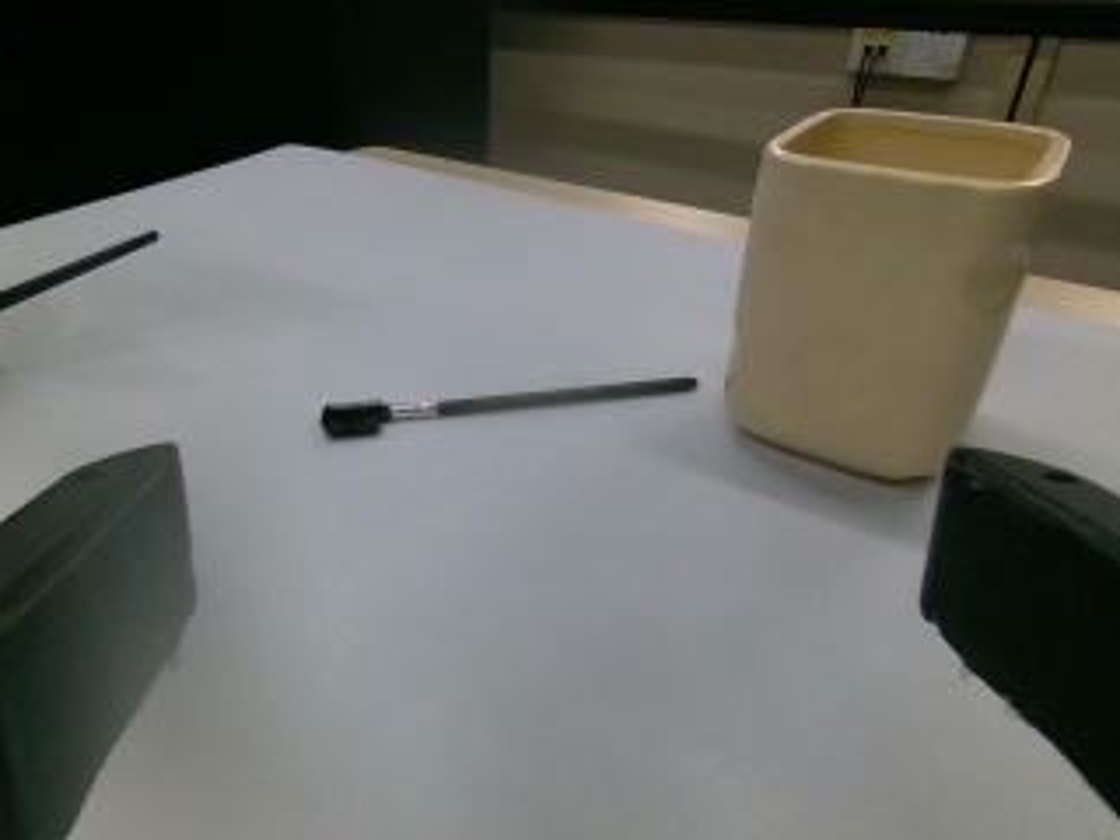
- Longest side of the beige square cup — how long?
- 132 mm
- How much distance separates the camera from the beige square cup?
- 221 mm
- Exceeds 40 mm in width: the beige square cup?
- yes
